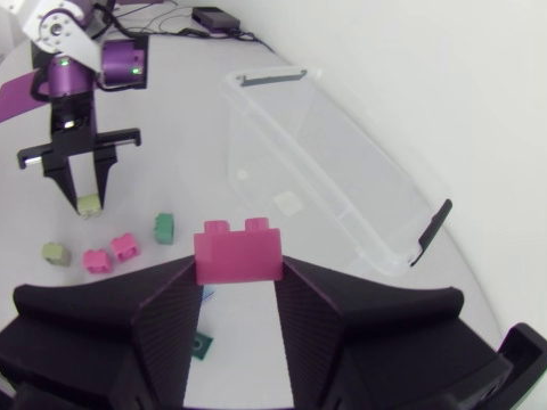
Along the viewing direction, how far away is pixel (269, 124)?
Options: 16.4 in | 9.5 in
9.5 in

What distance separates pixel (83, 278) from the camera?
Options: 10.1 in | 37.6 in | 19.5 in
10.1 in

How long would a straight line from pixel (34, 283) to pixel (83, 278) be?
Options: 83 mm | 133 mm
83 mm

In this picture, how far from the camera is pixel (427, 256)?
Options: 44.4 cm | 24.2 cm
44.4 cm

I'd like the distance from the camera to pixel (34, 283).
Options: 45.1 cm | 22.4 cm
22.4 cm

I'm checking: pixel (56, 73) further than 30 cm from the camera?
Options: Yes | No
No

